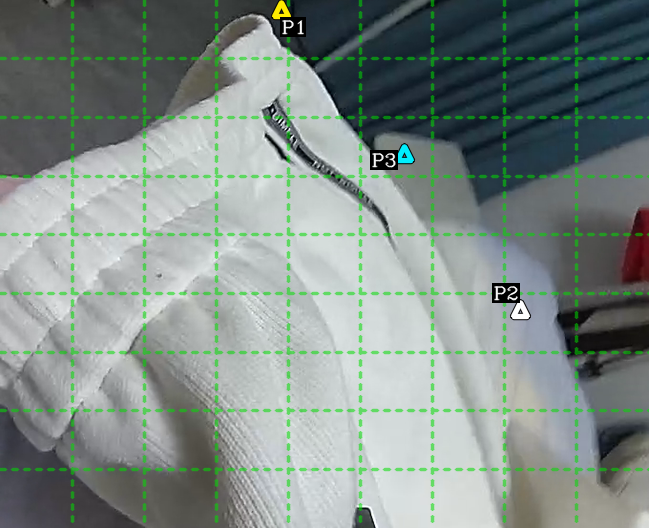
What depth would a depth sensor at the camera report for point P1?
7 feet
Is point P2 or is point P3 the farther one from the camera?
point P3
